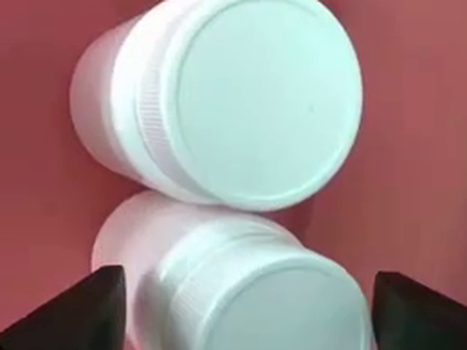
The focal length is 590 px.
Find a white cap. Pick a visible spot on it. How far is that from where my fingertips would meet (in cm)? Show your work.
Where the fingertips would meet: at (260, 302), depth ≈ 11.0 cm
White cap: at (251, 87), depth ≈ 9.0 cm
Forward = object depth - fingertip depth = 9.0 - 11.0 = -2.0 cm
Right of the fingertips ≈ -0.3 cm
Down from the fingertips ≈ -3.6 cm
Total distance = √(forward² + right² + down²) = √((-2.0)² + (-0.3)² + (-3.6)²) = 4.1 cm
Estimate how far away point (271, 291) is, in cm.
9.7
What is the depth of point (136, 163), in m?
0.106
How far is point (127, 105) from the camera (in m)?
0.100
